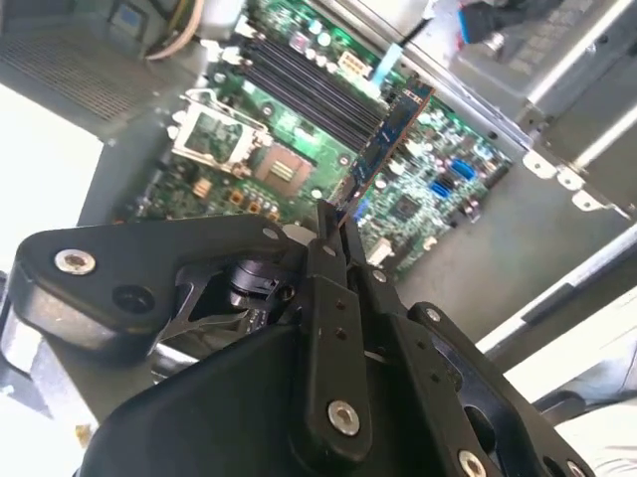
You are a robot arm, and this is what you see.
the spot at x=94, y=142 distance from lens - 188 mm
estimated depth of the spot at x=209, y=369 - 68 mm
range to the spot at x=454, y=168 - 331 mm
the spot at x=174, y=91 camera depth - 275 mm
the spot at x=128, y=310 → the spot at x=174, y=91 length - 247 mm
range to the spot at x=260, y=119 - 320 mm
